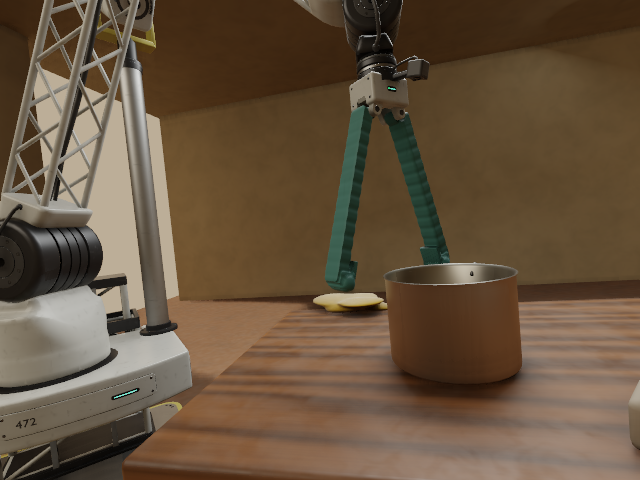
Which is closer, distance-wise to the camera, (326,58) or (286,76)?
(326,58)

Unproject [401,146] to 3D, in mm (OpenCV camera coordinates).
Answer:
(137, -157, 563)

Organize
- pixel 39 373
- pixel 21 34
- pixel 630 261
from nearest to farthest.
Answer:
pixel 39 373, pixel 21 34, pixel 630 261

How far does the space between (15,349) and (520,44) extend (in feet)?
14.095

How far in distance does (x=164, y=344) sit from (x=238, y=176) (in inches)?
142.70

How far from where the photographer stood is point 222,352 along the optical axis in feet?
7.684

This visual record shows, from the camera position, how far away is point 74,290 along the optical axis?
670 mm

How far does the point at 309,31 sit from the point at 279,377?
2.986m

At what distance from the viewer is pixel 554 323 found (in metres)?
0.610

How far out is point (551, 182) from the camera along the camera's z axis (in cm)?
341.8

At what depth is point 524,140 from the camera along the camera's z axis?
3448 mm

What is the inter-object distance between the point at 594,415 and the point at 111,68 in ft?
12.811

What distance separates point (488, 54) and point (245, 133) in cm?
280.7

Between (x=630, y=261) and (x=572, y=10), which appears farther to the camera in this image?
(x=630, y=261)

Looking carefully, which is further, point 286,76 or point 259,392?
point 286,76

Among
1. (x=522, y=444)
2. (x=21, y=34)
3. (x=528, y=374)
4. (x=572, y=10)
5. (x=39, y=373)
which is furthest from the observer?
(x=572, y=10)

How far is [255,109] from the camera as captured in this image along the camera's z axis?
4058 millimetres

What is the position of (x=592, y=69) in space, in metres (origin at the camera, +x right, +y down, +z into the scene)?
(2.675, -1.674, 3.282)

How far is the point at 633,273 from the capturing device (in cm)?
331.1

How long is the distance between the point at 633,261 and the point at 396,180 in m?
2.448

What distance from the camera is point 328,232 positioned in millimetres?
3954

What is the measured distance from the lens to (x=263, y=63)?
3228mm

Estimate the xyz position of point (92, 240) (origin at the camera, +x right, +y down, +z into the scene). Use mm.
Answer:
(-468, 1, 688)
